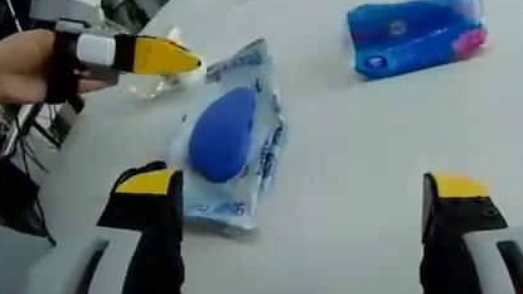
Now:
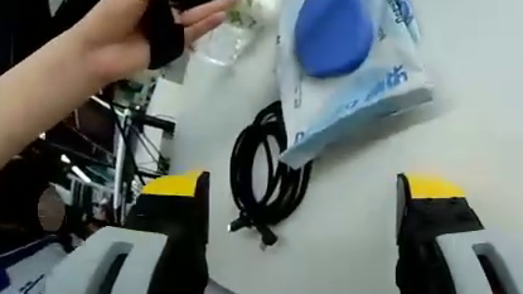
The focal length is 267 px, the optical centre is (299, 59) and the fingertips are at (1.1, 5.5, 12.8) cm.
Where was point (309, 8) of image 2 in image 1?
[216, 108]
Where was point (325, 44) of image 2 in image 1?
[209, 148]
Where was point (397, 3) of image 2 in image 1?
[266, 157]
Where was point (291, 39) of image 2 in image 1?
[193, 124]
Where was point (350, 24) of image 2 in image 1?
[231, 147]
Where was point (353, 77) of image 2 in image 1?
[215, 186]
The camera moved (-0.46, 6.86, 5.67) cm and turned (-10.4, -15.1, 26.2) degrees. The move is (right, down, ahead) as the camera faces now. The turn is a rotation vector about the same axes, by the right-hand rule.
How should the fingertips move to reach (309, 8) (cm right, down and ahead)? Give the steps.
Same point in image 1: (216, 108)
Lens distortion: too large to triangulate
Estimated depth ~ 24.0 cm
Right of the camera = (x - centre x) * depth / focal length = (309 - 299) * 24.0 / 267 = 0.9 cm
Down from the camera = (y - centre y) * depth / focal length = (8 - 59) * 24.0 / 267 = -4.6 cm
From the fingertips = (right, down, depth) - fingertips = (0.9, -4.6, 24.0) - (1.1, 5.5, 12.8) = (-0.2, -10.1, 11.2) cm
Between the fingers? no
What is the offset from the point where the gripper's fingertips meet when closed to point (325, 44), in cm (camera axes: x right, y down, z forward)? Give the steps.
Same point in image 1: (209, 148)
Lens distortion: too large to triangulate
Estimated depth ~ 19.8 cm
Right of the camera = (x - centre x) * depth / focal length = (325 - 299) * 19.8 / 267 = 1.9 cm
Down from the camera = (y - centre y) * depth / focal length = (44 - 59) * 19.8 / 267 = -1.1 cm
From the fingertips = (right, down, depth) - fingertips = (1.9, -1.1, 19.8) - (1.1, 5.5, 12.8) = (0.8, -6.6, 7.0) cm
Between the fingers? no
